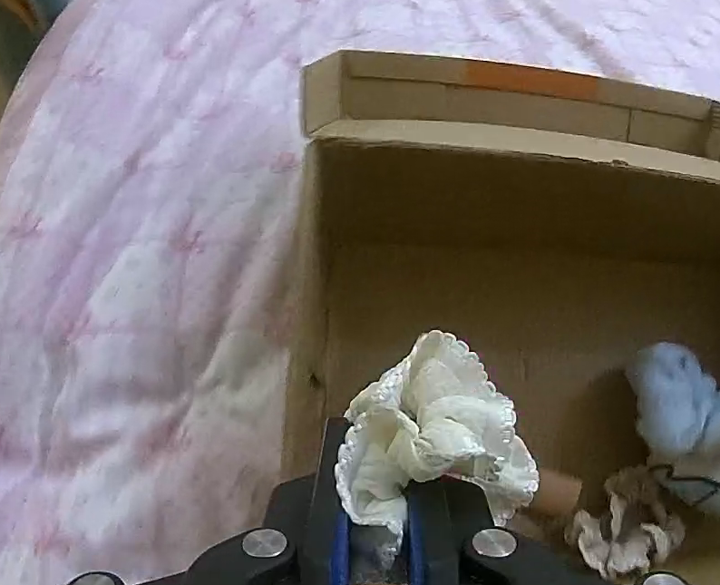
Where in the image can you see the open cardboard box? Answer: [563, 179]
What is the depth value of the beige lacy scrunchie at pixel [622, 528]? Answer: 25.0 cm
please estimate depth for point [216, 32] Answer: 45.1 cm
Range to the cream frilly scrunchie at pixel [436, 442]? Answer: 9.4 cm
Roughly how much farther back than point [84, 348] is point [135, 9]? Answer: 10.6 cm
